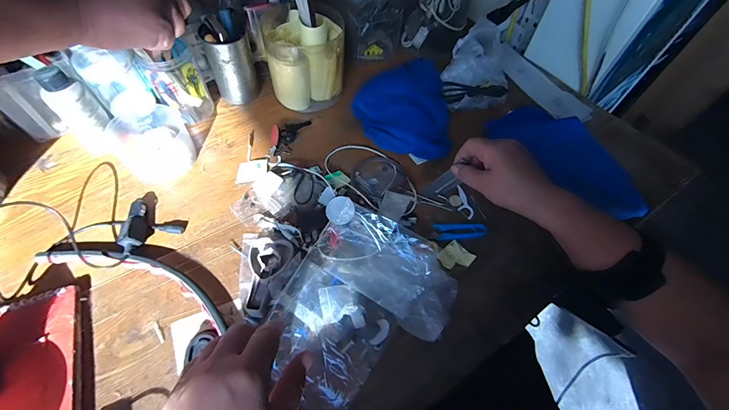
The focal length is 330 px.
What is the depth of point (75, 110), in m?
0.428
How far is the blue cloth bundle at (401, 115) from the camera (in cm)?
54.5
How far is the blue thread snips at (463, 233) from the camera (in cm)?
45.8
